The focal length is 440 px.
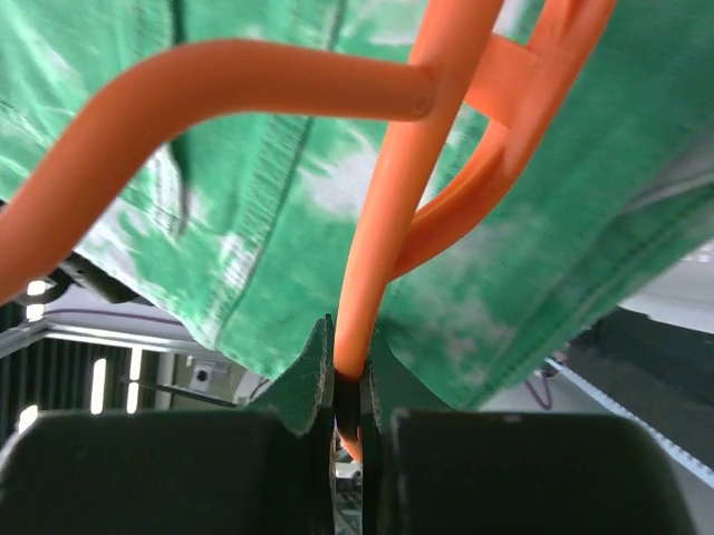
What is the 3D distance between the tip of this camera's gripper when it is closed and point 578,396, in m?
0.541

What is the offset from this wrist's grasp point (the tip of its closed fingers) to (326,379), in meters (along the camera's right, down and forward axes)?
(-0.004, 0.003, -0.055)

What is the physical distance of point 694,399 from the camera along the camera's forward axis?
0.404 m

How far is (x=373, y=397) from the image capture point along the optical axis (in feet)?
0.273

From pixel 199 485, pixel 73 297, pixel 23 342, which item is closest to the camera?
pixel 199 485

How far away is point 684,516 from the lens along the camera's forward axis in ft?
0.099

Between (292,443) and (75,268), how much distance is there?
0.336m

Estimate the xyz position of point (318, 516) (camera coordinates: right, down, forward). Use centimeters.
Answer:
(-0.6, 3.9, 6.9)

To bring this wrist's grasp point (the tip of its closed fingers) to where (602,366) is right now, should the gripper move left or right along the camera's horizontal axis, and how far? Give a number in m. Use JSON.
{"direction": "right", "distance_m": 0.309}

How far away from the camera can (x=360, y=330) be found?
0.089 metres

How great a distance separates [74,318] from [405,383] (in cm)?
100.6

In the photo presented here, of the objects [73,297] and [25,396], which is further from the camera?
[25,396]

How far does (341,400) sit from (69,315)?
3.264 feet

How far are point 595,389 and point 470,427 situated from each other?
0.603m

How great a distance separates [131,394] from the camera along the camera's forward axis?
12.921 feet

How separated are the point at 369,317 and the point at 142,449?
0.188 ft

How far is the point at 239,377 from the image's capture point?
36.42 inches

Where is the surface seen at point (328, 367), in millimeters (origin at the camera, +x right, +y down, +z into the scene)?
(-6, 23, 101)

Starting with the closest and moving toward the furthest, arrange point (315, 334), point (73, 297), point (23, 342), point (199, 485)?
point (199, 485)
point (315, 334)
point (23, 342)
point (73, 297)

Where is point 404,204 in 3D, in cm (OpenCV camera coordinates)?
(0.8, -1.0, 6.9)

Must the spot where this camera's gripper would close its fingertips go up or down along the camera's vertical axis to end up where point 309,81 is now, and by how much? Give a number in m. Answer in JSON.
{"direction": "up", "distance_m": 0.044}

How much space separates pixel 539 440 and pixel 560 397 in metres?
0.666

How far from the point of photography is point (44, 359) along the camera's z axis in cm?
279.1

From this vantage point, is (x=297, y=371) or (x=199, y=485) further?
(x=297, y=371)

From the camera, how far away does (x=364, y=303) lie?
0.275ft

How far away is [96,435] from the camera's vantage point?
3.4cm

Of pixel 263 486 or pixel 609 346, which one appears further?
pixel 609 346
